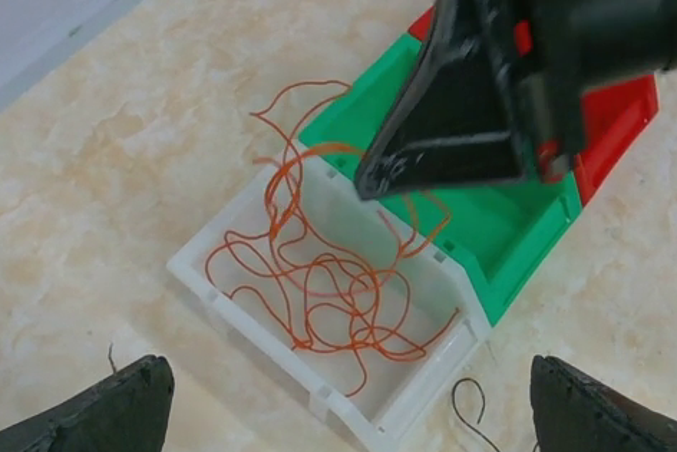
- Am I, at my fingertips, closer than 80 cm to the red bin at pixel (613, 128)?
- yes
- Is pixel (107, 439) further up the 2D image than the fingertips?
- no
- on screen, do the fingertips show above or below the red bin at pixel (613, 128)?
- below
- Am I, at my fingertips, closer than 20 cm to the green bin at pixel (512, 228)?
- no
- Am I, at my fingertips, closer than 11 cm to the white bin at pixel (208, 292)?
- no
